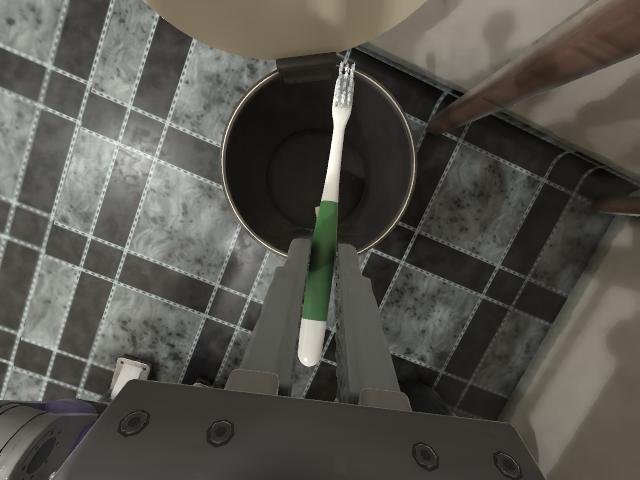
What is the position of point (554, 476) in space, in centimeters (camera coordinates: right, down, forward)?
(52.8, 53.2, 63.4)

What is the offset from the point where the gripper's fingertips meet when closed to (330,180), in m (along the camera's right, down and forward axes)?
(0.005, -0.045, 0.007)

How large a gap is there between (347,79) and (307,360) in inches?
7.14

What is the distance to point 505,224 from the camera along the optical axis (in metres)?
0.725

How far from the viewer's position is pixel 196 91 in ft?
2.141

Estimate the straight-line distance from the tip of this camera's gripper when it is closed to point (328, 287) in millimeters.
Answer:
21

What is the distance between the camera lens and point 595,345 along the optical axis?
2.160 ft

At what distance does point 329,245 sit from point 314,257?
0.011 m

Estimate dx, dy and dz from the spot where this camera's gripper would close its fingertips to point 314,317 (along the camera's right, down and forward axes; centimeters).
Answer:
(-0.5, 3.4, -1.3)

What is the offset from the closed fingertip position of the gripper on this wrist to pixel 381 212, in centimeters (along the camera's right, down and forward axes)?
(9.5, -5.1, 27.5)

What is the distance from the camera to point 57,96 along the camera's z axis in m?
0.645

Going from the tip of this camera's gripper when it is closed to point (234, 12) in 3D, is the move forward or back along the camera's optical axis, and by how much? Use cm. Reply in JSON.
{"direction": "forward", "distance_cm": 7.2}

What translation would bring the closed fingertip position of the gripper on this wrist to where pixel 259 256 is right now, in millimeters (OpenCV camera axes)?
(-156, 34, 552)

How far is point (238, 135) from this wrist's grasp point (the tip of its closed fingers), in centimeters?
28.1

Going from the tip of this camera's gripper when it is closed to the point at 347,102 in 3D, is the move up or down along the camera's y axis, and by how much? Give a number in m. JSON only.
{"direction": "up", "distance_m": 0.098}

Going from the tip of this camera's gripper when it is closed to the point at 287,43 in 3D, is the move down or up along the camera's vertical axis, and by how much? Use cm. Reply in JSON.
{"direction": "up", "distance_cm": 21.2}

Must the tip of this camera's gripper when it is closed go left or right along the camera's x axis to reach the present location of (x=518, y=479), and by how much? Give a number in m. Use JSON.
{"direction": "right", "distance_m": 0.033}

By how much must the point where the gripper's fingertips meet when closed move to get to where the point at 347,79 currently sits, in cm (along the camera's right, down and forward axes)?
(1.7, -11.8, 2.5)

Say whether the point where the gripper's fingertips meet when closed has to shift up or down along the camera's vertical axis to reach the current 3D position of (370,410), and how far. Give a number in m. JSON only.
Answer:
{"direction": "down", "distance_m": 0.027}
